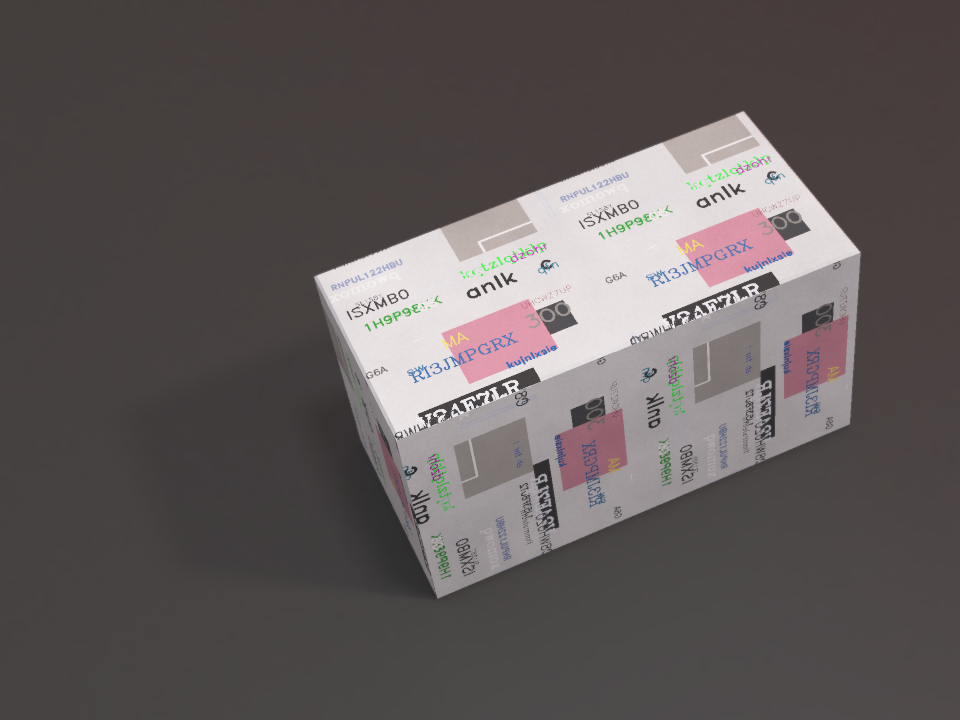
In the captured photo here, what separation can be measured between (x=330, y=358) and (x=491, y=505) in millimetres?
104

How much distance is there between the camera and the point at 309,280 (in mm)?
561

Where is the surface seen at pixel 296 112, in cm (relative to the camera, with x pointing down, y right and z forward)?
(-8.8, -6.5, 61.7)

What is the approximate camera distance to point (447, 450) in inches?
17.00

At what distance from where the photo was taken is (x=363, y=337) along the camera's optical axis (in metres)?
0.444

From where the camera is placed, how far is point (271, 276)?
565 millimetres

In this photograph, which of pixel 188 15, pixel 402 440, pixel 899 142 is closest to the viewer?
pixel 402 440

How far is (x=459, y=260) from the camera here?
457mm

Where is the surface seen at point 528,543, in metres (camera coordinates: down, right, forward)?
(0.050, 0.013, 0.474)

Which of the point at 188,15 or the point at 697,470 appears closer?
the point at 697,470

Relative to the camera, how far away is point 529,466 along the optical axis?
0.450 metres

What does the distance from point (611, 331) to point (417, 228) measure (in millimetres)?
151

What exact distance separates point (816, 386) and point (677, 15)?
7.88 inches

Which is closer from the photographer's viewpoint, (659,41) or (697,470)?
(697,470)

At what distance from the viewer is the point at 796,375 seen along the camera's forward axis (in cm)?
46.9

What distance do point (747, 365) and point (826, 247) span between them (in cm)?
3.8

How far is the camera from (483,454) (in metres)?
0.439
